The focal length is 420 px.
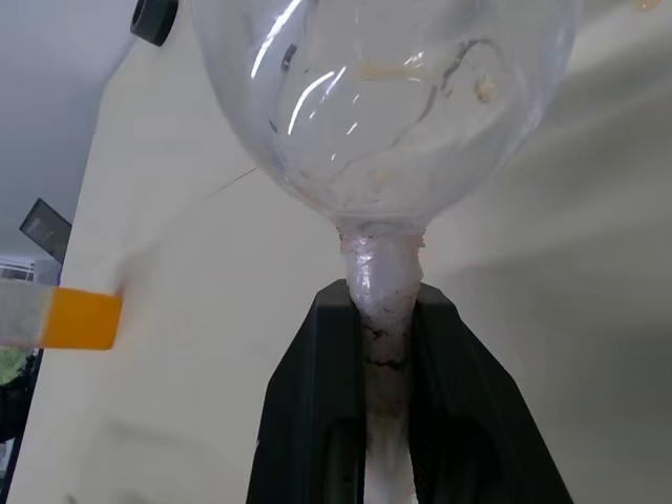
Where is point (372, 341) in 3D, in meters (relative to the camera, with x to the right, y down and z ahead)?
(0.007, 0.016, 0.074)

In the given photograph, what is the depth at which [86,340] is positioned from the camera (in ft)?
1.274

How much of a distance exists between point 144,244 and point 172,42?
0.270 meters

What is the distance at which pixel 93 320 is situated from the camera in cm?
39.1

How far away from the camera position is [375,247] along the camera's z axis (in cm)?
7.3

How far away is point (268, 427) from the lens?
6.0 cm

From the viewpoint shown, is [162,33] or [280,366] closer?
[280,366]

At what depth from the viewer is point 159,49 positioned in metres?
0.542

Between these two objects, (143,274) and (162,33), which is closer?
(143,274)

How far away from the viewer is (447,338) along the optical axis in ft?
0.225

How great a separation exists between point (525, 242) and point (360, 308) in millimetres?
66

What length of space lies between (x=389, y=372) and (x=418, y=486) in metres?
0.020

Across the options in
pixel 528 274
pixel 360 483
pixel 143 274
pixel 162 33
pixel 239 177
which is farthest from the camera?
pixel 162 33

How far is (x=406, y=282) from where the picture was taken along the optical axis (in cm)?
7.3

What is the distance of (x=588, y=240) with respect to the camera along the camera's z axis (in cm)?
10.9

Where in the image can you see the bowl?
(389,96)

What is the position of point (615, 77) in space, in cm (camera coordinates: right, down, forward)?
(7.9, -5.0, 11.5)
